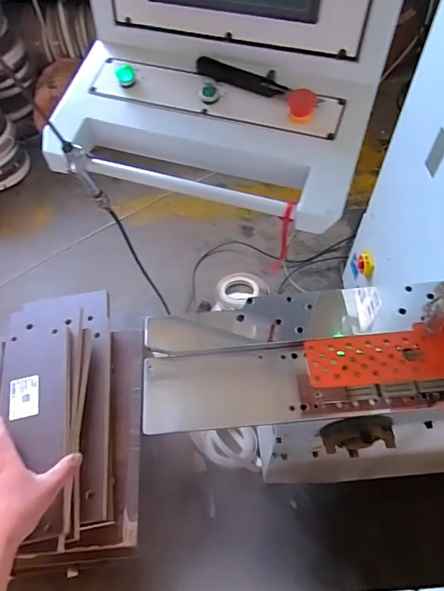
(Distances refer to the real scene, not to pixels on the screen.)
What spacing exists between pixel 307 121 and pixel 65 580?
138.3 cm

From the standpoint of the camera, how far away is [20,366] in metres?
0.638

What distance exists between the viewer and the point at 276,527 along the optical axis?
1355mm

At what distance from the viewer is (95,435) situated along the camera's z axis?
648mm

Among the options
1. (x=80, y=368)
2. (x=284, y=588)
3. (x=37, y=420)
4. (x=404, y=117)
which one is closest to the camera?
(x=37, y=420)

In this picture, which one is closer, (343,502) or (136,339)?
(136,339)

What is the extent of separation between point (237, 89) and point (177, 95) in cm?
9.7

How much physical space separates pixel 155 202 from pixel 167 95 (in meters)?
1.579

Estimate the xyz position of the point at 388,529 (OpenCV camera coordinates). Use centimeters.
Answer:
(49.8, 70.3, 126.2)

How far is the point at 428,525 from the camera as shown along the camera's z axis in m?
1.212

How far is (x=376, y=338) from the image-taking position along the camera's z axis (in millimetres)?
686

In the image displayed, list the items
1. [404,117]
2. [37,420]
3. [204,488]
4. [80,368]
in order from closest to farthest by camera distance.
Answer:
[37,420] < [80,368] < [404,117] < [204,488]

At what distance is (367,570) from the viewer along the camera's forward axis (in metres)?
1.257

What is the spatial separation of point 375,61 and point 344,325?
1114 mm

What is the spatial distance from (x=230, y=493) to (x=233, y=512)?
0.058 metres

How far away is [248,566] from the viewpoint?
133.0 cm

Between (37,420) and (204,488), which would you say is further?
(204,488)

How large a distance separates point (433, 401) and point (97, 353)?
58.1cm

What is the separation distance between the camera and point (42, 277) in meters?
2.146

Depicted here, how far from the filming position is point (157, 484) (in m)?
1.419

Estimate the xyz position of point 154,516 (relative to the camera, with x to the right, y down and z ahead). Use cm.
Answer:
(-22.3, 72.7, 138.2)

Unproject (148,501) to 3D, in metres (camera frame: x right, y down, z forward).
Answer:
(-0.244, 0.685, 1.397)

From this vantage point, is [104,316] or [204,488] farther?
[204,488]
